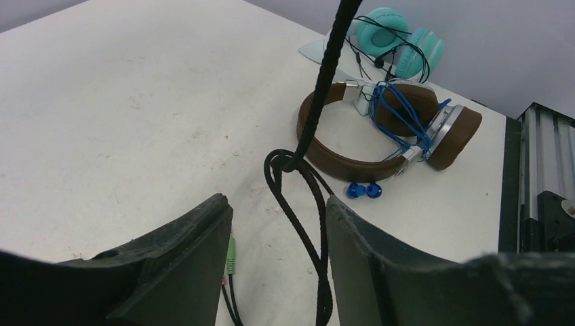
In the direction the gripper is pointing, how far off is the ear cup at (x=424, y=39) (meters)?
0.347 m
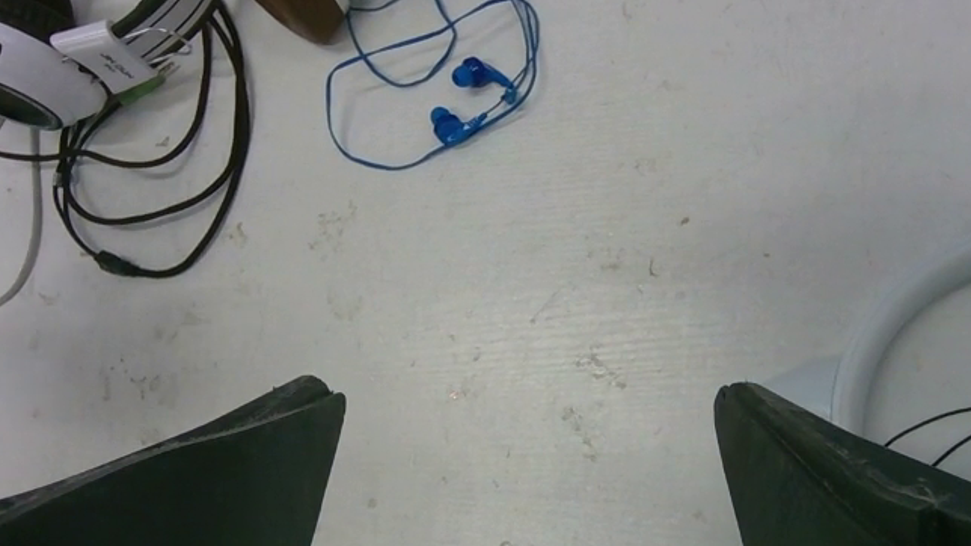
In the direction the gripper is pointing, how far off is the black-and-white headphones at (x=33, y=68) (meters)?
0.272 m
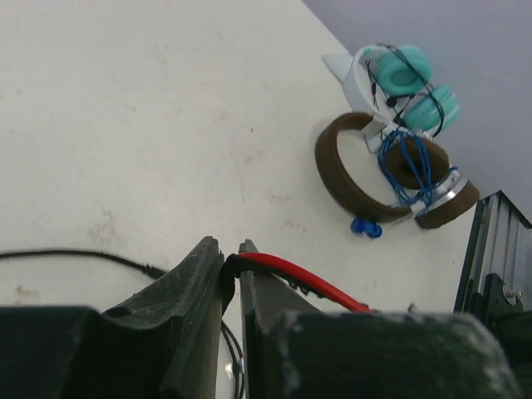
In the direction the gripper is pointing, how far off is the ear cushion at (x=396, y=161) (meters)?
0.267 m
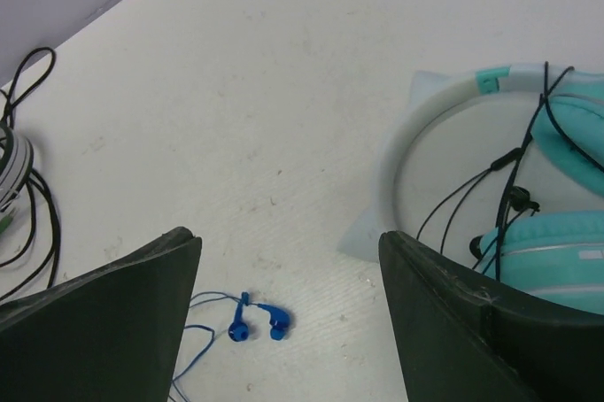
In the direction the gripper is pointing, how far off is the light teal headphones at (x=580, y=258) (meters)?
0.016 m
